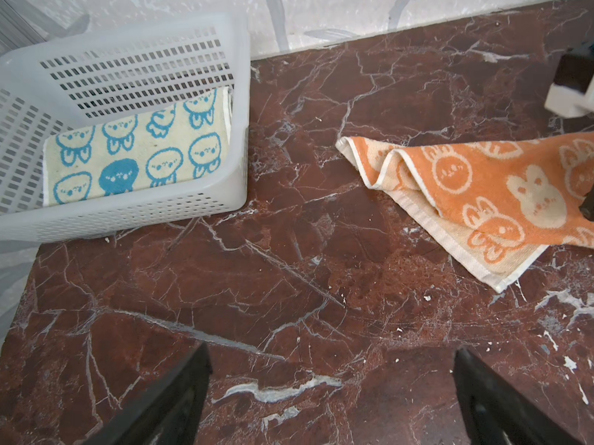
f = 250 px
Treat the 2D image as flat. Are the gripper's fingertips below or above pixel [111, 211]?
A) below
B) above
A
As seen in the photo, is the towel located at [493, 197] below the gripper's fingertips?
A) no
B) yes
A
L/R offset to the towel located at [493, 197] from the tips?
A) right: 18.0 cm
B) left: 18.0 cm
A
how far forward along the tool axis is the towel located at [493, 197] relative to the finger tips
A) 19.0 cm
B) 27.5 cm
A
